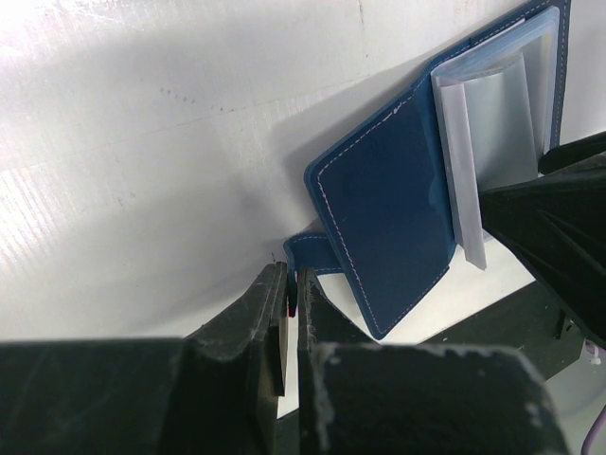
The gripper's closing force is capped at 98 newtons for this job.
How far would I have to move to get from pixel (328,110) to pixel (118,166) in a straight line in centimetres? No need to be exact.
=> 8
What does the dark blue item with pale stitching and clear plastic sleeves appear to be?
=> It looks like a wallet or card holder.
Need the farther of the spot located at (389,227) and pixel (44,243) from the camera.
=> spot located at (389,227)
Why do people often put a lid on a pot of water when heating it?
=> A lid traps heat and steam, so the water boils sooner.
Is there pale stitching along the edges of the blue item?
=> Yes, there is.
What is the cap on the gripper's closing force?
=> 98 newtons
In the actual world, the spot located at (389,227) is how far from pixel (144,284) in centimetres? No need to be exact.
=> 10
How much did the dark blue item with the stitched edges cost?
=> The photo can't tell.
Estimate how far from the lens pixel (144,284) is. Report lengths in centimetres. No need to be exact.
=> 15
